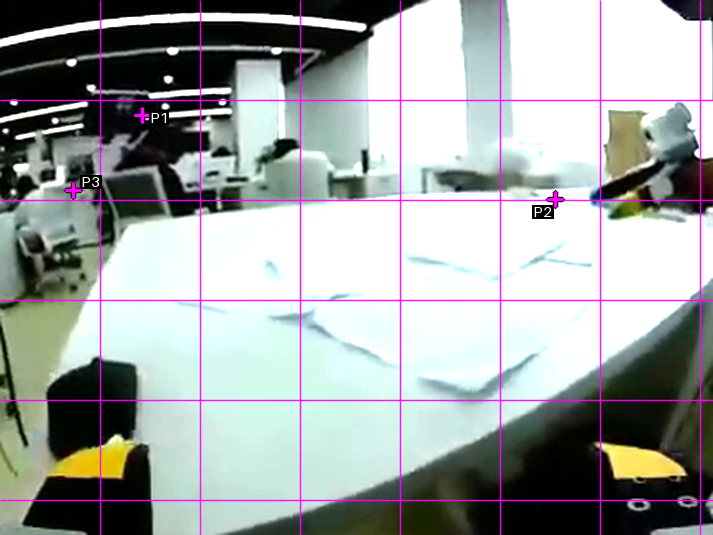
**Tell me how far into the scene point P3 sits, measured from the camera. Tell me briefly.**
It's 3.05 m away.

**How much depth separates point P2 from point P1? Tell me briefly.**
My estimate is 1.38 m.

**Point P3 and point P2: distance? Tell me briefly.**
That's roughly 3.82 m.

